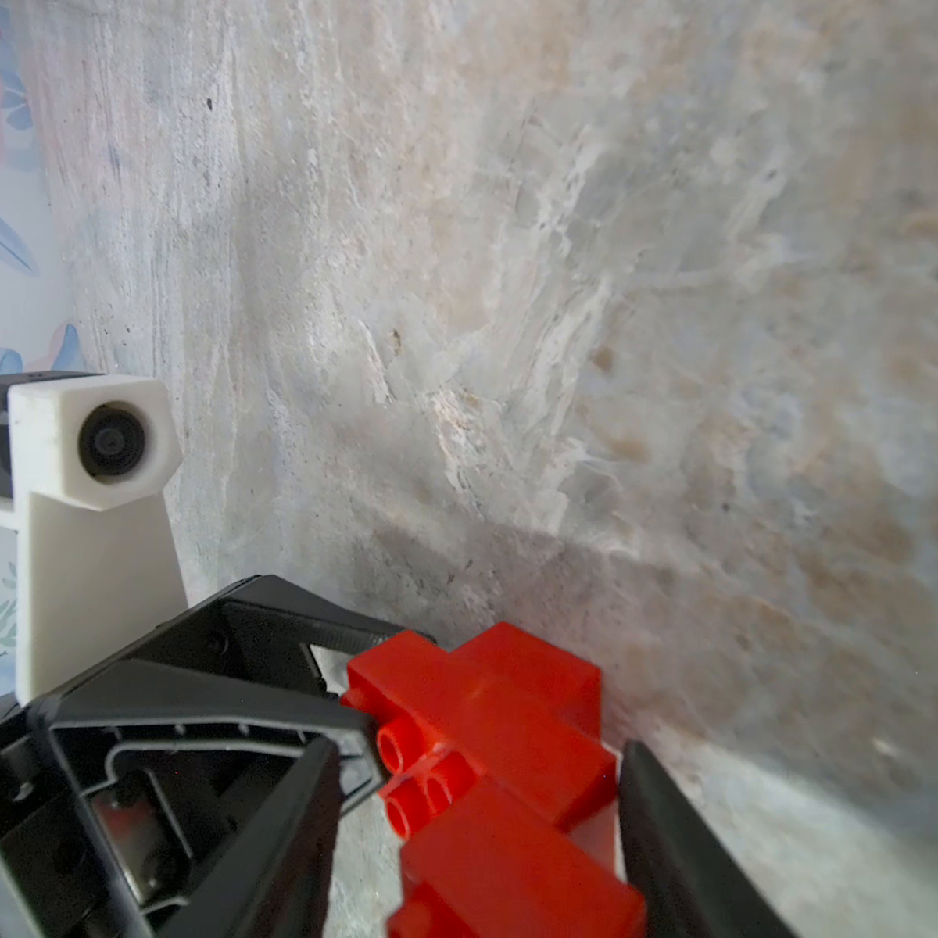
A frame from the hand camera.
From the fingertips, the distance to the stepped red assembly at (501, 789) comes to 0.3 inches.
